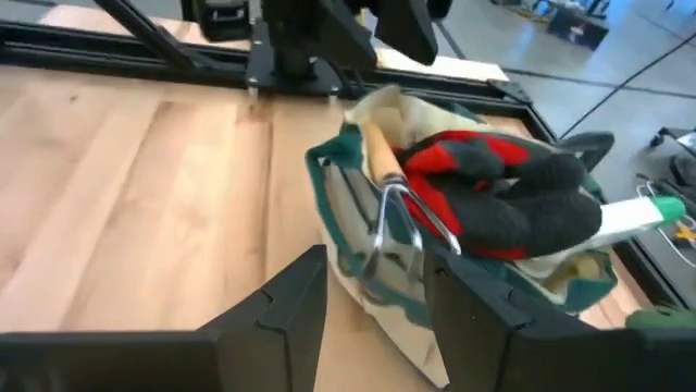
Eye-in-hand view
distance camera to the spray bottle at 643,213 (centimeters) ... 17.2
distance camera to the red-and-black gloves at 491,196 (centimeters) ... 16.6
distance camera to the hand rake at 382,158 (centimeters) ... 18.5
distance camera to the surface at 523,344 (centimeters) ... 5.7
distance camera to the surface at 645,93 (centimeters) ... 295.5
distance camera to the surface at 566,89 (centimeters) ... 277.0
